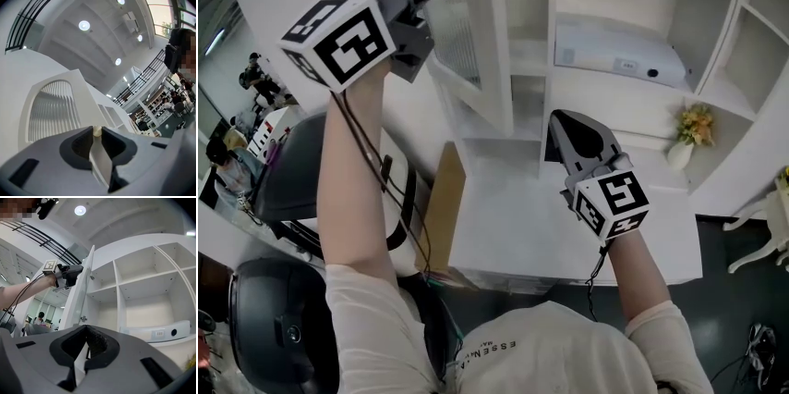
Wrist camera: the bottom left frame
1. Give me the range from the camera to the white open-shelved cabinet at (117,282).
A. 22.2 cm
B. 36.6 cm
B
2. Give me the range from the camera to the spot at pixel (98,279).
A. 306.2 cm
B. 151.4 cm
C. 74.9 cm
C
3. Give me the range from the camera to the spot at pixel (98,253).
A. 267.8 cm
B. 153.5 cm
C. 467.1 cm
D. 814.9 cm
B
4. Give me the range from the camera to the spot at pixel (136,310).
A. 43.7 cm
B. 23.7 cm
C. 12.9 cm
A
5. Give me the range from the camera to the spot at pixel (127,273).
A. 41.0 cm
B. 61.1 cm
B
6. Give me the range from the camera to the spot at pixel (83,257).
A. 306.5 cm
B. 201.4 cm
A
